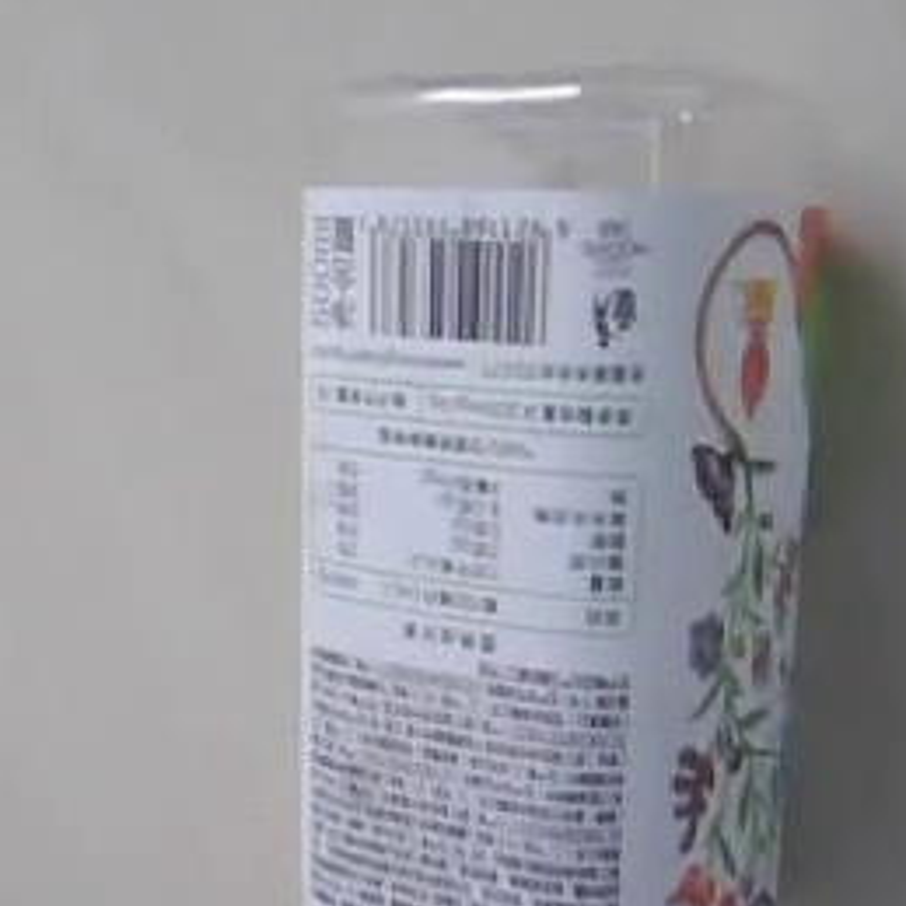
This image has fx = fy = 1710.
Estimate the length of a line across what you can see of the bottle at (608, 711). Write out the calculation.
Physical size ≈ 6.8 cm
Opposite edges: (297, 709), (787, 713)
Size in pixels = sqrt((787 - 297)^2 + (713 - 709)^2) = 490 px
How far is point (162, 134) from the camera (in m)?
0.30
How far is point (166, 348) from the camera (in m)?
0.31
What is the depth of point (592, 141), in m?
0.20
